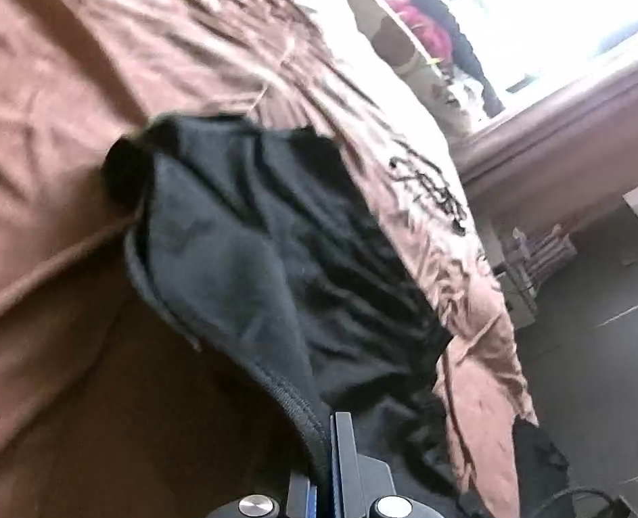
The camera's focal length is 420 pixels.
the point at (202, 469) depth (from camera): 19 cm.
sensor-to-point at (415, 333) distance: 42 cm.
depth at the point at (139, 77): 34 cm.
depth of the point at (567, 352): 154 cm.
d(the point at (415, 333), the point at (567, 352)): 152 cm.
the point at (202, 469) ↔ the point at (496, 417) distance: 56 cm.
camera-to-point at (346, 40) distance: 103 cm.
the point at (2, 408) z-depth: 13 cm.
